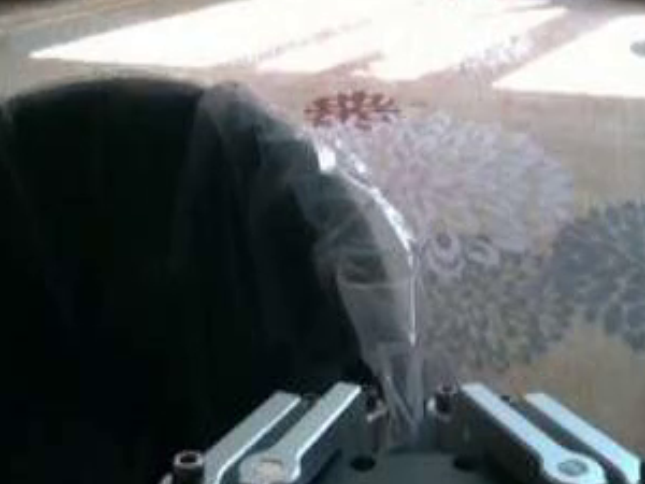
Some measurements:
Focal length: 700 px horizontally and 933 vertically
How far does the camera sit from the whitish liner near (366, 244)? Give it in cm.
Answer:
Estimated at 21.2 cm.
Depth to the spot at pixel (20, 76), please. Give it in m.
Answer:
Depth: 1.910 m.
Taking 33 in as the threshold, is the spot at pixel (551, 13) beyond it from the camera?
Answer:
yes
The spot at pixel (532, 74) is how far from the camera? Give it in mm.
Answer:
The depth is 1665 mm.
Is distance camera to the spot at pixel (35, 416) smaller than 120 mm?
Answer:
no
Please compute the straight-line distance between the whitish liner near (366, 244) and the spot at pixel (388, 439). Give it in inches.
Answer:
About 2.1 in, straight-line.
